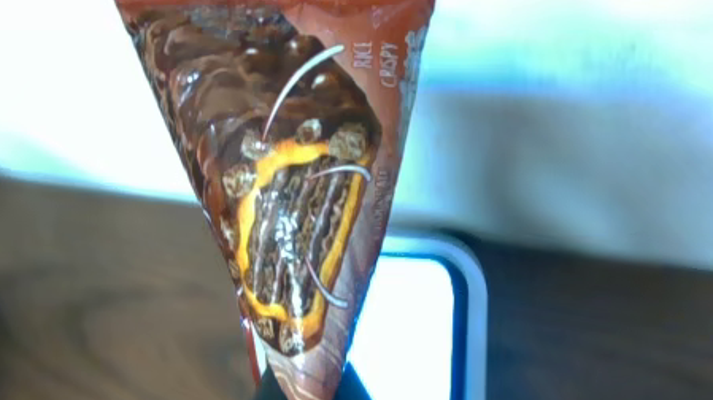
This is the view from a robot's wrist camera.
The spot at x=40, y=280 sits 347mm from the camera.
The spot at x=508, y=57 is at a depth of 205mm.
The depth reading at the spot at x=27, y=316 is 331mm.
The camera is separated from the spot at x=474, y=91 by 222mm.
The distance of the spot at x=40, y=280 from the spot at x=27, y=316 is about 28mm.
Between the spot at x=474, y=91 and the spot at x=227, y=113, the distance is 169mm.
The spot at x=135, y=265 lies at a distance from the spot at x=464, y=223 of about 221mm.
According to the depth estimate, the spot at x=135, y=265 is 343mm from the camera.
